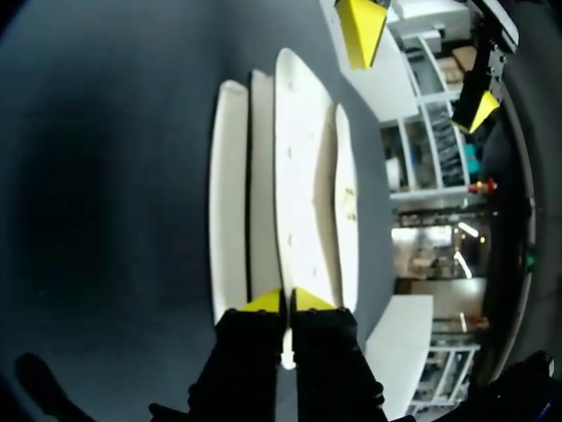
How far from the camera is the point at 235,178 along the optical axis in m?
0.15

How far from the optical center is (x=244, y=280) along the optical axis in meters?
0.15

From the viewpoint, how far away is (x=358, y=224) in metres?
0.35

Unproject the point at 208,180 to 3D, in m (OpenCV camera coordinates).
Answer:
(-0.049, -0.020, 0.138)

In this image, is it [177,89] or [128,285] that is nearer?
[128,285]

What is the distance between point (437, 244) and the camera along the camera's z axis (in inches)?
115.23

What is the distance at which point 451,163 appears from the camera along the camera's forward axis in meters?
1.82

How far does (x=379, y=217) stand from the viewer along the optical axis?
1.558 feet

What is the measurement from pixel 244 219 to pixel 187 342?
0.10m

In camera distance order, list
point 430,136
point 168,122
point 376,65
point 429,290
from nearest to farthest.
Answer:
point 168,122 < point 376,65 < point 430,136 < point 429,290

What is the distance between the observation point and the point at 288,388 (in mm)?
177

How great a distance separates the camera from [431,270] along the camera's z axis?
9.891ft

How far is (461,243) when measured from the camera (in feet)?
8.63

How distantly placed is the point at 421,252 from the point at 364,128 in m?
3.65

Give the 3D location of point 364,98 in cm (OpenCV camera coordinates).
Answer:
(22.4, -30.5, 49.0)

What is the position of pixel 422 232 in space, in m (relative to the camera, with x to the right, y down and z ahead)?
(2.442, 0.373, 3.100)

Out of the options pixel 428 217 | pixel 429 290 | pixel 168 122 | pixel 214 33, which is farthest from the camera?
pixel 429 290

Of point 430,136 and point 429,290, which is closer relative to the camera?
point 430,136

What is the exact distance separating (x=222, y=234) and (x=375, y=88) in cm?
52.3

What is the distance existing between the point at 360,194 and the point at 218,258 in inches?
12.15

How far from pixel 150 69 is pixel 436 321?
3306 millimetres

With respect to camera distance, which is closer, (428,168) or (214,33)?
(214,33)

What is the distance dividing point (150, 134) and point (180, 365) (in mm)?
147
